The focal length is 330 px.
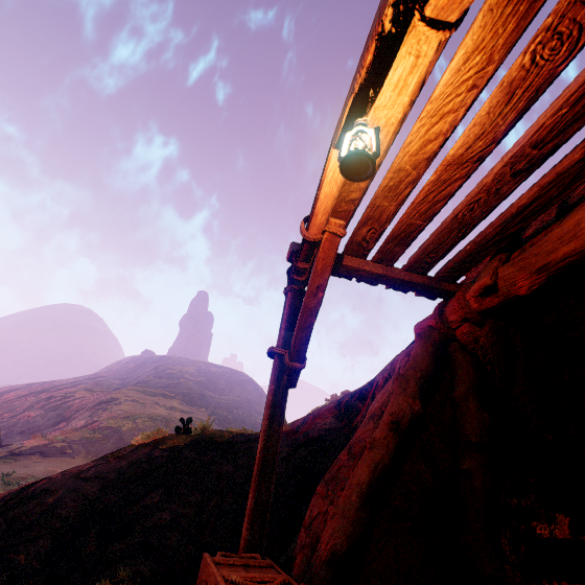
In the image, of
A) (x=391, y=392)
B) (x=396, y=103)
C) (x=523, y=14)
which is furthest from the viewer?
(x=391, y=392)

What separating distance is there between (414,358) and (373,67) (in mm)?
3662

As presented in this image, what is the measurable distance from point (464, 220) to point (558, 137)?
108cm

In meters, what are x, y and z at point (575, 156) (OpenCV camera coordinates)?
(2.34, -1.12, 2.64)

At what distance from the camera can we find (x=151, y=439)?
6.93 m

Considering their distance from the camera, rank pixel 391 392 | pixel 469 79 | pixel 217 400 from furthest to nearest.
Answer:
pixel 217 400
pixel 391 392
pixel 469 79

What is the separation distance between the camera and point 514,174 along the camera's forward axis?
9.52 feet

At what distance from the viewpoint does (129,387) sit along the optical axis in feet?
200

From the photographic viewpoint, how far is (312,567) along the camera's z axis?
11.1 ft

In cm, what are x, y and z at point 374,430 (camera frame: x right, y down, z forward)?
(112, 187, 445)

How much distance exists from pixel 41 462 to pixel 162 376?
45576 mm

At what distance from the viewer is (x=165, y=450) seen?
21.3 ft

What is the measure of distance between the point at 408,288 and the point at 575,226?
6.68 feet

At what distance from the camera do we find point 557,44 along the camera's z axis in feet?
6.71

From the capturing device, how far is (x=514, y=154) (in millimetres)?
2730

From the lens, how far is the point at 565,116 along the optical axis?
2.40 metres

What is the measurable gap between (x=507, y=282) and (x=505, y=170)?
1272 mm

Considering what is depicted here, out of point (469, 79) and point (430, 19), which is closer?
point (430, 19)

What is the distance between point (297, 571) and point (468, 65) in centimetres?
496

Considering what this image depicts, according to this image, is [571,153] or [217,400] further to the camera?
[217,400]

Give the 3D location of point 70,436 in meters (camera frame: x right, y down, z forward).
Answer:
(-20.35, 13.27, 31.92)

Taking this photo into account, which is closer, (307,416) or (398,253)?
(398,253)

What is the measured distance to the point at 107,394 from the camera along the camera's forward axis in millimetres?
52929
